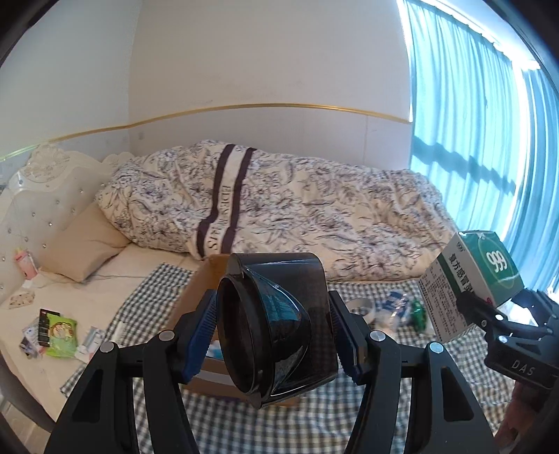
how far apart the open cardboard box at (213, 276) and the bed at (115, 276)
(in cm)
42.2 cm
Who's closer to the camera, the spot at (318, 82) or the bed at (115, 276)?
the bed at (115, 276)
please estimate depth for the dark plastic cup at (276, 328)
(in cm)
8.0 cm
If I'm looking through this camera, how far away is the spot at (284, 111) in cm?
114.3 cm
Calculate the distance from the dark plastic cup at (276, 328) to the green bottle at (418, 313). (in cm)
52.2 cm
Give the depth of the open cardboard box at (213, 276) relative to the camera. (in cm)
49.8 cm
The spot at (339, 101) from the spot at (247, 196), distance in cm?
87.0 cm
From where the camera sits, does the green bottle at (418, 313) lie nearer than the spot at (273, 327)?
nope
